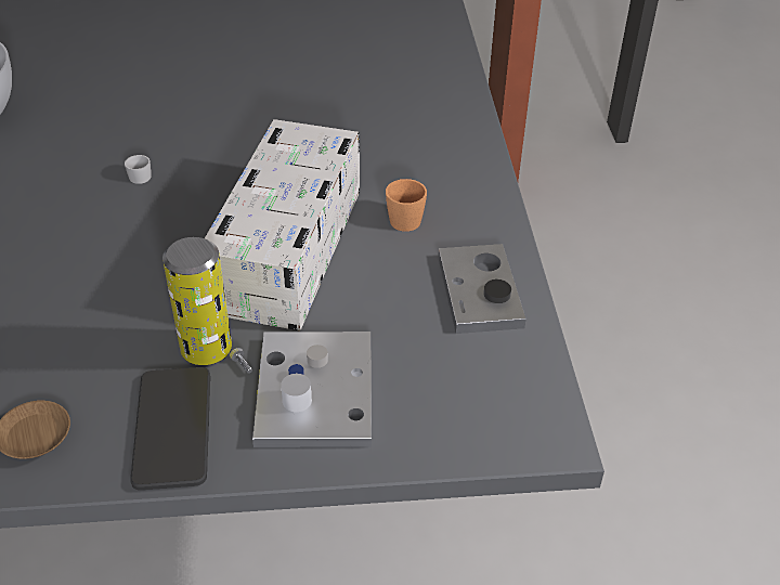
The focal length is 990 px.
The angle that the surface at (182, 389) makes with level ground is 0 degrees.
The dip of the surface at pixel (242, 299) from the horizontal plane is 90 degrees.
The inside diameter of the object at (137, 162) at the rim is 0.028 m.
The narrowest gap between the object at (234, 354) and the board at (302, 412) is 0.008 m.
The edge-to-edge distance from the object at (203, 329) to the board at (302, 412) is 0.033 m.
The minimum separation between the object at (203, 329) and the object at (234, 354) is 0.004 m.
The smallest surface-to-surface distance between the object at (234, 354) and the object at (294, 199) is 0.047 m.
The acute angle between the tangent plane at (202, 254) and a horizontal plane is 0 degrees.
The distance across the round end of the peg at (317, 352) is 0.021 m.
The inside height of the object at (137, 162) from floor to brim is 0.017 m.
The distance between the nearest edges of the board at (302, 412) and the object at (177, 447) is 0.043 m.
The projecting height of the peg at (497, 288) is 0.008 m.
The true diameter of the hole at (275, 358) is 0.019 m.
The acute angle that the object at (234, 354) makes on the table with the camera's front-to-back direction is 35 degrees.
